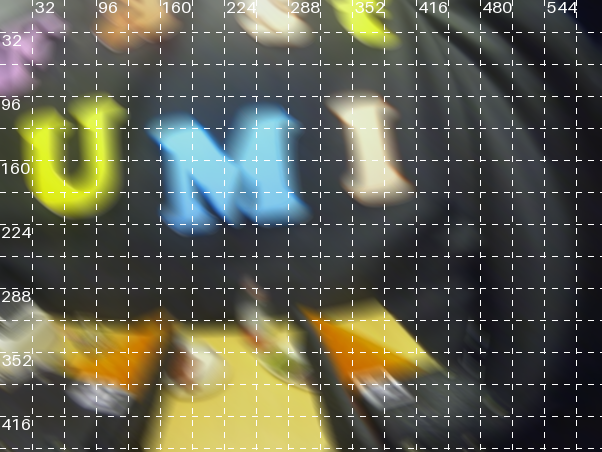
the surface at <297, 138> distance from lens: 64.7 centimeters
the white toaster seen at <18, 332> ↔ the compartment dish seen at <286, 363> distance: 64.1 centimeters
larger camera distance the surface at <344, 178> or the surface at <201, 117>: the surface at <344, 178>
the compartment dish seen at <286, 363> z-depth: 57.4 centimeters
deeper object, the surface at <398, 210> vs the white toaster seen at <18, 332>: the surface at <398, 210>
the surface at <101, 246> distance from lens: 61.3 centimeters
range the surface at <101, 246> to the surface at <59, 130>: 41.8 centimeters
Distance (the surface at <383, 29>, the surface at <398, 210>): 62.8 centimeters
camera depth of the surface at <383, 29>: 61.2 centimeters
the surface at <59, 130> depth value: 50.3 centimeters
